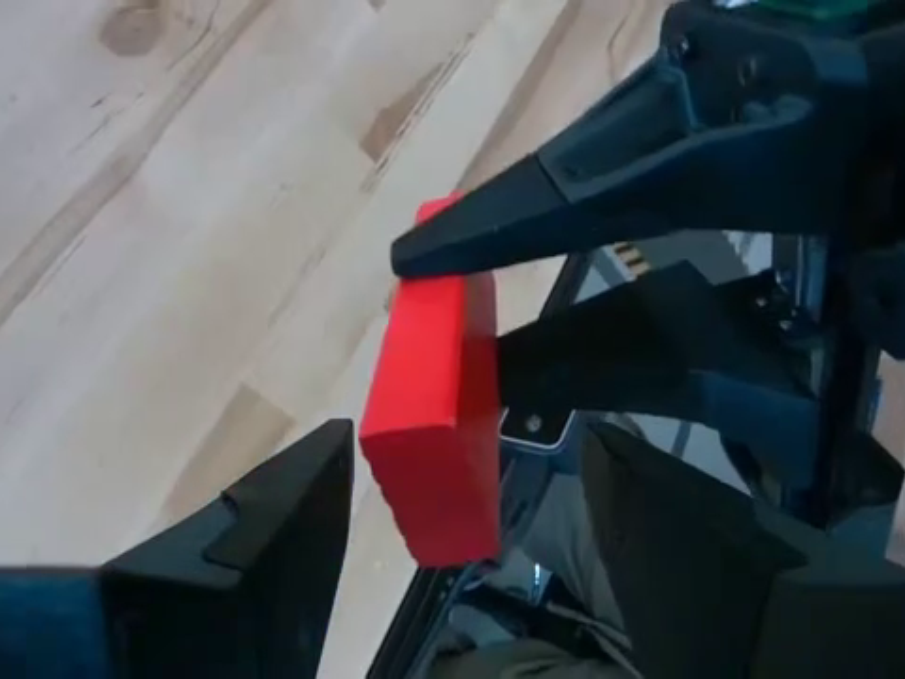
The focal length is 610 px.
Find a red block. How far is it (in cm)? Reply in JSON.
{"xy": [428, 427], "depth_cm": 8.3}
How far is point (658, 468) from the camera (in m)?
0.086
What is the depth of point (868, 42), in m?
0.092
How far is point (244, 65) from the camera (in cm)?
26.6
